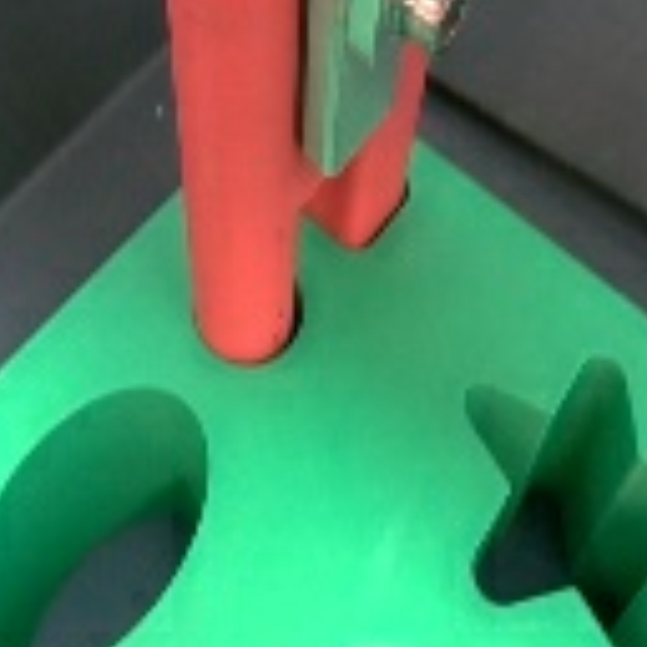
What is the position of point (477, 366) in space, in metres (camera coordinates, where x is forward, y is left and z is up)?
(0.189, -0.035, -0.007)

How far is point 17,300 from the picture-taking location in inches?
9.68

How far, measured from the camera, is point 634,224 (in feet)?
0.93

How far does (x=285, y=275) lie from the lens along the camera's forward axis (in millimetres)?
167

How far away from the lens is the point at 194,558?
0.16 meters

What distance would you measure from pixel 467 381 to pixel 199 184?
77 mm

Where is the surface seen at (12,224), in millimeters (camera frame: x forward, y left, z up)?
(260, 106, 25)

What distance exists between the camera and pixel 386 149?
0.584 ft

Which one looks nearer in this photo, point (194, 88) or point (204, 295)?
point (194, 88)

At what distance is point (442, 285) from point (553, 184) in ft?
0.36

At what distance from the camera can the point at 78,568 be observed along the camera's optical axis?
0.676 feet

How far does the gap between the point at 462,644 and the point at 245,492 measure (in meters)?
0.05

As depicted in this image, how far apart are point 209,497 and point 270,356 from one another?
0.03 m

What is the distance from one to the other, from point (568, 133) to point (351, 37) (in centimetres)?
18.6

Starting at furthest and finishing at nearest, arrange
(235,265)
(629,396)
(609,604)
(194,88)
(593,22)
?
1. (593,22)
2. (609,604)
3. (629,396)
4. (235,265)
5. (194,88)

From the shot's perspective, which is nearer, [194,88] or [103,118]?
[194,88]

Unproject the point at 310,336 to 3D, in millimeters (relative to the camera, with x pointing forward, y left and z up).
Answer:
(189, 3, -2)

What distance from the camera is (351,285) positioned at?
19.6 centimetres

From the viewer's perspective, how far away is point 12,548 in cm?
17.5

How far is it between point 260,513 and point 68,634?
6.7 centimetres

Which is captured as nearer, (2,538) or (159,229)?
(2,538)

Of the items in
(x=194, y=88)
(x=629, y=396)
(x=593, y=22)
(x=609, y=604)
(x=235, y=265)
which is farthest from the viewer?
(x=593, y=22)

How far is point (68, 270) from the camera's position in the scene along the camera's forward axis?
9.97 inches
